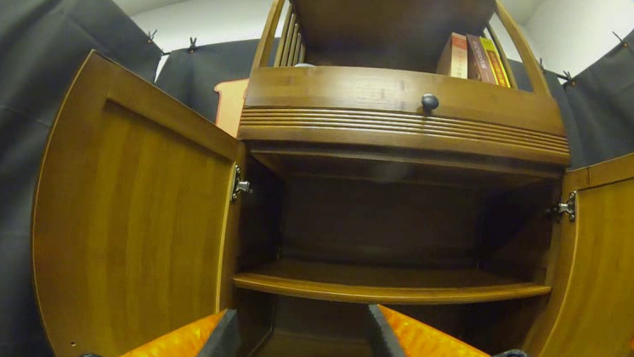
[request] How far is the surface at <277, 212> from me, looking through this camera? Roughly is fine.
[reply] approx. 65cm
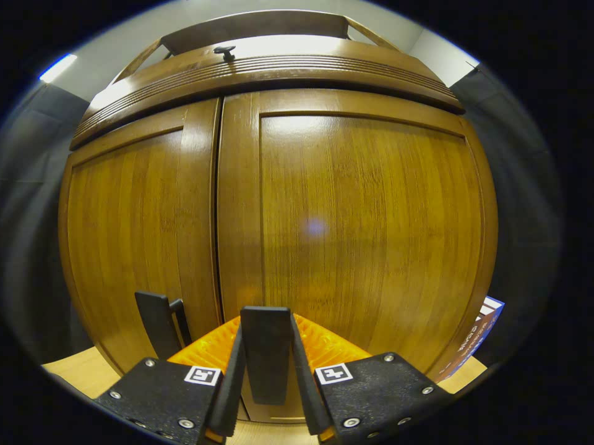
[request] How far is the surface at <345, 172> from me, looking through this camera? Roughly is fine.
[reply] approx. 14cm
